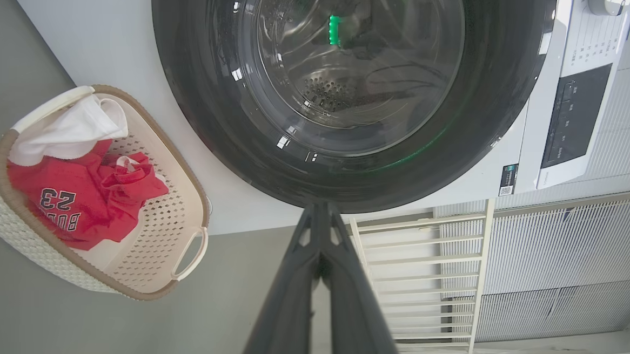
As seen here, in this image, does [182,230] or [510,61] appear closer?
[510,61]

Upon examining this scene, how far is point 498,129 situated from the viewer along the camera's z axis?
0.35 meters

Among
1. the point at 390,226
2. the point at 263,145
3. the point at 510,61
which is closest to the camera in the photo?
the point at 510,61

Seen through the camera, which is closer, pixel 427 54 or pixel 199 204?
pixel 427 54

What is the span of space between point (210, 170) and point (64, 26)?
321mm

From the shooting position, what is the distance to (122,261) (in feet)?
1.53

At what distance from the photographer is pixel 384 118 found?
0.44m

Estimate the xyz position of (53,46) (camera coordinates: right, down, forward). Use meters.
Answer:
(-0.426, -0.215, 0.416)

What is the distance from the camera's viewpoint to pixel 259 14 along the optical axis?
14.65 inches

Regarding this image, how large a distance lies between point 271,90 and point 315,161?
0.456 ft

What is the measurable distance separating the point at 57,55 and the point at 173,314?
1.781 ft

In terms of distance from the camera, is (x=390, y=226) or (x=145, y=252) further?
(x=390, y=226)

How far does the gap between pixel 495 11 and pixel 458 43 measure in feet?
0.17

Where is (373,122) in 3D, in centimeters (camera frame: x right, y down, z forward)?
(10.0, -9.3, 44.7)

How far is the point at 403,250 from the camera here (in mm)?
1772

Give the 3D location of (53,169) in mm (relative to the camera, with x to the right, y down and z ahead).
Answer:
(-339, -11, 332)

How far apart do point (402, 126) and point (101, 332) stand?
61.2 cm

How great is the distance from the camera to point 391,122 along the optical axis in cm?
43.6

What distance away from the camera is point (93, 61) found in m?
0.42

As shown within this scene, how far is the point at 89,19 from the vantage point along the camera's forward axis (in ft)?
1.31

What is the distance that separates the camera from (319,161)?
47.1 centimetres

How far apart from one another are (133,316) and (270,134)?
0.43 metres

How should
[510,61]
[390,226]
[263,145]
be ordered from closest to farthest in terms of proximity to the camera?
[510,61]
[263,145]
[390,226]
